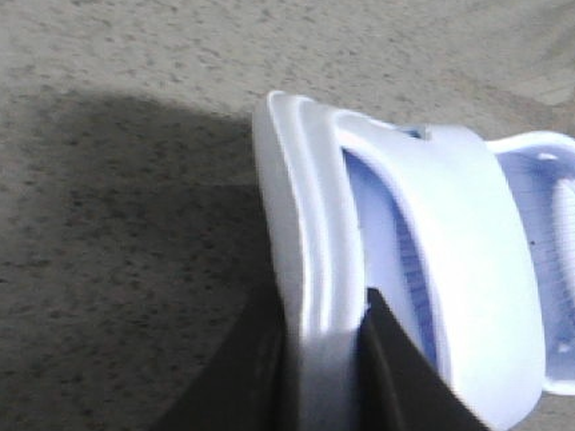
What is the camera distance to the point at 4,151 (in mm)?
178

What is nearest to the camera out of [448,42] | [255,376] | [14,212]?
[255,376]

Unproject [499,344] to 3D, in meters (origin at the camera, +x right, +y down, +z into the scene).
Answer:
(0.048, 0.029, 0.150)

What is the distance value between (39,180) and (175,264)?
51 millimetres

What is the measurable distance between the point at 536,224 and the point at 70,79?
0.190 m

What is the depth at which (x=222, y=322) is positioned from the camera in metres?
0.226

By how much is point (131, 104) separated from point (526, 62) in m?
0.415

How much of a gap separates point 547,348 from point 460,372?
0.153 m

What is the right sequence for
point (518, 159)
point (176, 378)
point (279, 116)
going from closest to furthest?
point (279, 116) < point (176, 378) < point (518, 159)

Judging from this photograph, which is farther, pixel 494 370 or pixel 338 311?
pixel 494 370

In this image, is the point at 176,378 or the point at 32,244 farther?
the point at 176,378

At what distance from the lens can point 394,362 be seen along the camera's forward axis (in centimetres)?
8.9

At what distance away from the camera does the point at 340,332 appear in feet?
0.326

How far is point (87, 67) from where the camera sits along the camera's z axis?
20.2 cm

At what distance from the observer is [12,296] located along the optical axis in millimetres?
174

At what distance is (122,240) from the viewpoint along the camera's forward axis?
0.201m

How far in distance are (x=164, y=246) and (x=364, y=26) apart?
184 millimetres

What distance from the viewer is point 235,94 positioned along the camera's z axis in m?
0.252

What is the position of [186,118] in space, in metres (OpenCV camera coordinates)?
(-0.035, -0.034, 0.230)

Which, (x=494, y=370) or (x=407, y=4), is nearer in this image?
(x=494, y=370)

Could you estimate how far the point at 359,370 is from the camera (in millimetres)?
97

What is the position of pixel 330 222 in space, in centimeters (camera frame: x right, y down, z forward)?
(0.7, 0.1, 10.9)

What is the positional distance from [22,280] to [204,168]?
0.247 feet
